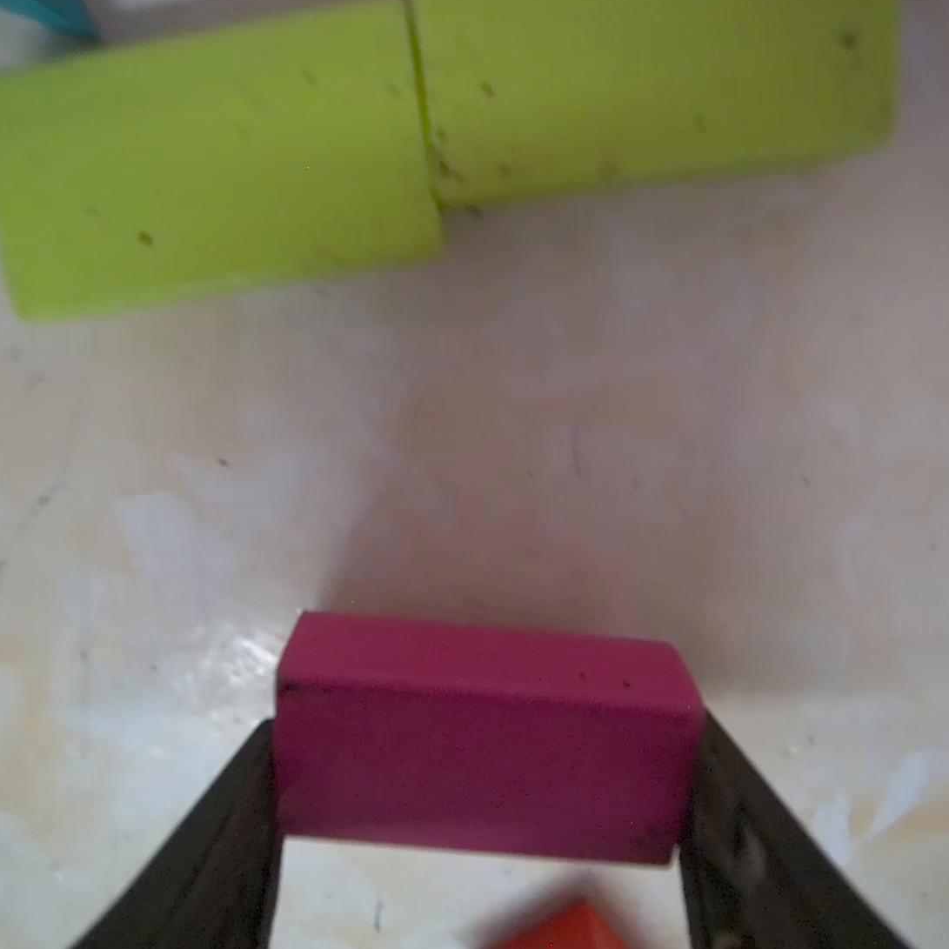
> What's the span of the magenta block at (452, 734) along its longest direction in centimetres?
6.0 cm
